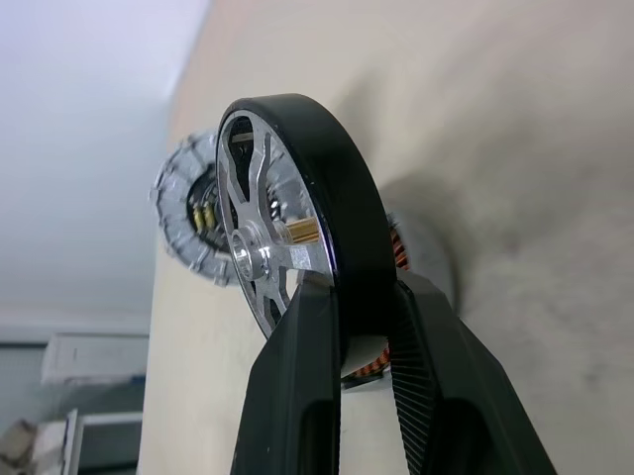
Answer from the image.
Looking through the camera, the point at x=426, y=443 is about 6.4 centimeters away.
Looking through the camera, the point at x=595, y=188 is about 12.9 centimeters away.
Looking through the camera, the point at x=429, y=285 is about 8.0 centimeters away.
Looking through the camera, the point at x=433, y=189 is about 19.1 centimeters away.
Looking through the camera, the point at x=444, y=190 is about 18.4 centimeters away.
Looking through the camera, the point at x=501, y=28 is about 16.9 centimeters away.
